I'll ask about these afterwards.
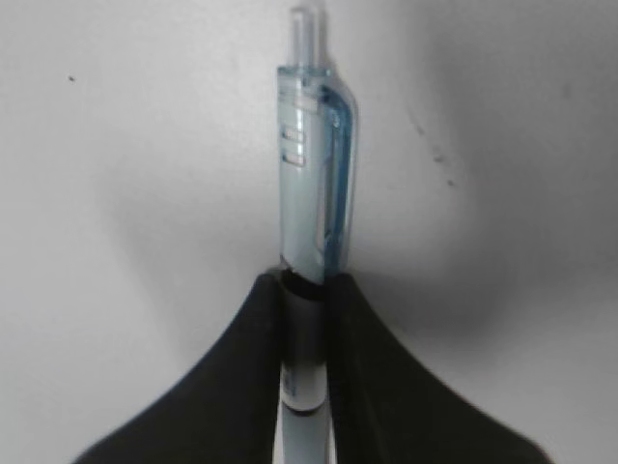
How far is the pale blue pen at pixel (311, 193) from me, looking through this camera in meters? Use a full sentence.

The distance between the lens and the pale blue pen at pixel (311, 193) is 0.096 metres.

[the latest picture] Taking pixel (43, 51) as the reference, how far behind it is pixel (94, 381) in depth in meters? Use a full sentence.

The distance from the camera to pixel (94, 381) exceeds that to pixel (43, 51) by 0.032 metres.

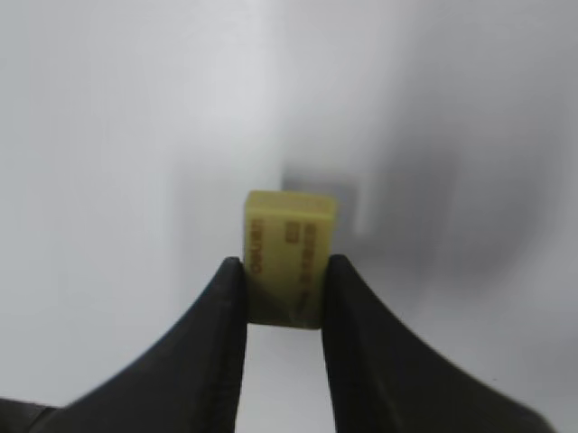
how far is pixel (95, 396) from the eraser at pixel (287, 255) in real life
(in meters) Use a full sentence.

The direct distance between the eraser at pixel (287, 255) and pixel (95, 396) works out to 0.049 metres.

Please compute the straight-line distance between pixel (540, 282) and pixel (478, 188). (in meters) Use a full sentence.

The actual distance between pixel (540, 282) and pixel (478, 188) is close to 0.037 metres.

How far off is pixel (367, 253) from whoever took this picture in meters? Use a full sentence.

Pixel (367, 253) is at a depth of 0.133 metres.

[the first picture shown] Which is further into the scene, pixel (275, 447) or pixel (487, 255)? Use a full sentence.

Of pixel (275, 447) and pixel (487, 255), the more distant from the viewpoint is pixel (275, 447).

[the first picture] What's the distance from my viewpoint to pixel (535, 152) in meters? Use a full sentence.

Pixel (535, 152) is at a depth of 0.097 metres.

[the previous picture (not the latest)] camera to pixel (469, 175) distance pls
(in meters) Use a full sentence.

Pixel (469, 175) appears at a camera distance of 0.100 metres.

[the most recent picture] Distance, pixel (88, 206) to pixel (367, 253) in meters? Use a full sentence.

Pixel (88, 206) and pixel (367, 253) are 0.085 metres apart.

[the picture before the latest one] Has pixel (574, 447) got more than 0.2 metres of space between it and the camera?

nope

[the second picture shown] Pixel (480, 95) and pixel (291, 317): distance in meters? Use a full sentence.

The vector from pixel (480, 95) to pixel (291, 317) has a length of 0.072 metres.

